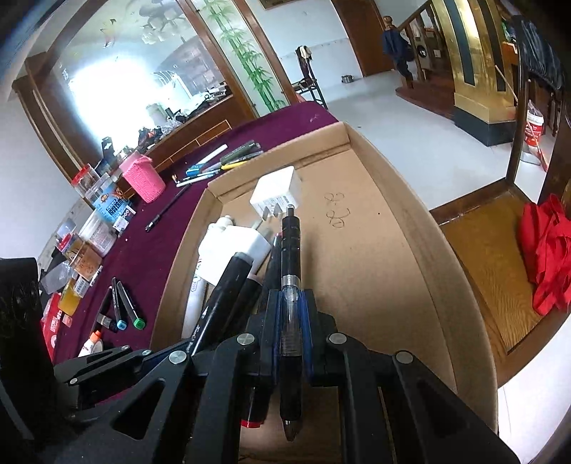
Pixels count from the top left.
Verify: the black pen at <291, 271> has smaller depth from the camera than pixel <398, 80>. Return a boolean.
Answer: true
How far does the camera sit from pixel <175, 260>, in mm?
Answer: about 199 mm
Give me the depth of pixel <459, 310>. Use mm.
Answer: about 74 mm
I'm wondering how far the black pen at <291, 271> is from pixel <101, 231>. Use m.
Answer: about 0.600 m
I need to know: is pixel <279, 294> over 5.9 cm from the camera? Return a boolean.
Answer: true
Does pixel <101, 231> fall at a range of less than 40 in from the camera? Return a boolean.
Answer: true
